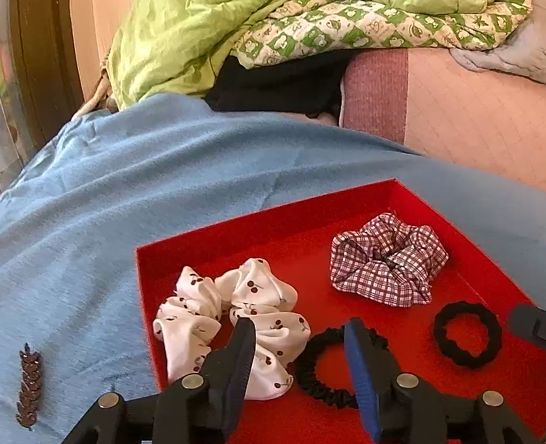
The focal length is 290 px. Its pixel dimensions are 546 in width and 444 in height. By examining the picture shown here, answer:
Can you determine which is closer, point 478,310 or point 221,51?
point 478,310

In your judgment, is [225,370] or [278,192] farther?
[278,192]

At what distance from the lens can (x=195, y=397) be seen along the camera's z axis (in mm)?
68

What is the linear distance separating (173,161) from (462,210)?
1.121ft

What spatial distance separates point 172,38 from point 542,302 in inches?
23.80

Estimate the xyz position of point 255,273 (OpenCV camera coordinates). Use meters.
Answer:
(-0.010, 0.029, 0.163)

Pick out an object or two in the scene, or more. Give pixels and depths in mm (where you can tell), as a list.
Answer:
- white cherry-print scrunchie [209, 312]: 153 mm
- thin black scrunchie [331, 397]: 130 mm
- thicker black hair tie [467, 359]
- brown leaf-shaped clip [30, 383]
- red tray [265, 223]: 225 mm
- plaid scrunchie [388, 260]: 193 mm

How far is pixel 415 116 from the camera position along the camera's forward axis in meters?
0.399

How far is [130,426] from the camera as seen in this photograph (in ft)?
0.201

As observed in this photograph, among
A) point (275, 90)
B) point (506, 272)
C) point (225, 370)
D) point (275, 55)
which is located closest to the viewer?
point (225, 370)

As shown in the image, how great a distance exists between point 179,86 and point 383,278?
447mm

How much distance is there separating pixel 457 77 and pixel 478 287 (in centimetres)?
35.9

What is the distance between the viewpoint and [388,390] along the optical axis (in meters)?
0.067

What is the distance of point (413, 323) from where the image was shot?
17.1 cm

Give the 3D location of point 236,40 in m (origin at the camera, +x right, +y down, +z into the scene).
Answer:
(-0.074, -0.333, 0.457)

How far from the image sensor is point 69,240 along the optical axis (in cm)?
23.2

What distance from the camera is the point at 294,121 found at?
399 millimetres

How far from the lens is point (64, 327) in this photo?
0.561 feet
